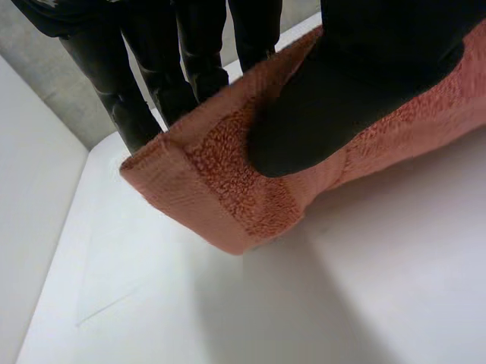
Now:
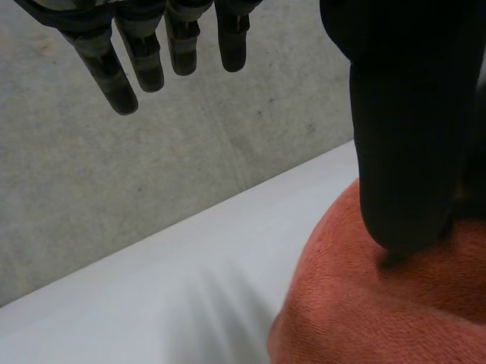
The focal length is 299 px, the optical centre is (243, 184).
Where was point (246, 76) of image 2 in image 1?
out of view
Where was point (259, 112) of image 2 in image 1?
out of view
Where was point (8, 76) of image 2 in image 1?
out of view
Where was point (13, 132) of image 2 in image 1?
out of view
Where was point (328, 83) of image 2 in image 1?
out of view
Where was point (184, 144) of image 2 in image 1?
out of view
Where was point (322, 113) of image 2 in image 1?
out of view
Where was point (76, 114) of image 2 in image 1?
out of view
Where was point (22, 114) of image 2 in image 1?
out of view
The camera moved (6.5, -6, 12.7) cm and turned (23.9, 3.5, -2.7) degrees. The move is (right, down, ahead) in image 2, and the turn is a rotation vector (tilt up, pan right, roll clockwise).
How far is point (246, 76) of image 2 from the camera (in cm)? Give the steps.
Match in image 1: out of view, so can't triangulate
Estimated depth ≈ 65.8 cm
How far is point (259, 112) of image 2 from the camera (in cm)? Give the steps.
Match in image 1: out of view, so can't triangulate
Estimated depth ≈ 67.9 cm
